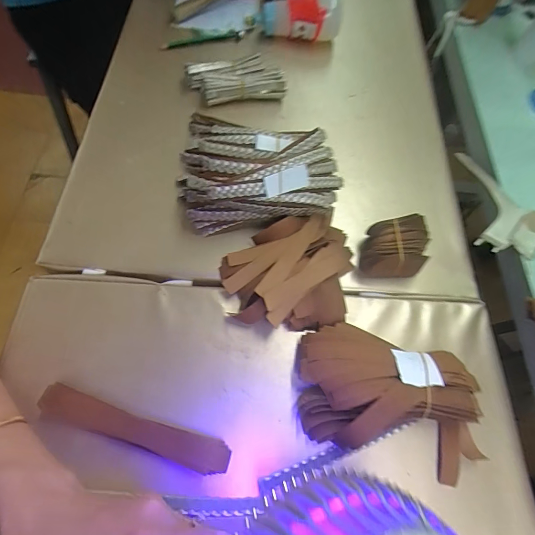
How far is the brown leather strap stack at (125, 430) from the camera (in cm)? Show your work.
Edge pixels: (40, 397), (229, 463)
Physical size ≈ 18.4 cm
Size in the image = sqrt((229 - 40)^2 + (463 - 397)^2) = 200 px
Focal length ≈ 340 px
Depth = focal length * physical size / size in the image = 340 * 18.4 / 200 = 31.3 cm
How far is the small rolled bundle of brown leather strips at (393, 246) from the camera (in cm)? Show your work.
Edge pixels: (359, 245), (427, 245)
Physical size ≈ 8.0 cm
Size in the image = 427 - 359 = 68 px
Depth = focal length * physical size / size in the image = 340 * 8.0 / 68 = 40.0 cm
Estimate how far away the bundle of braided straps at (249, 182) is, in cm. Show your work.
Edge pixels: (176, 182), (343, 182)
Physical size ≈ 20.9 cm
Size in the image = 343 - 176 = 167 px
Depth = focal length * physical size / size in the image = 340 * 20.9 / 167 = 42.6 cm
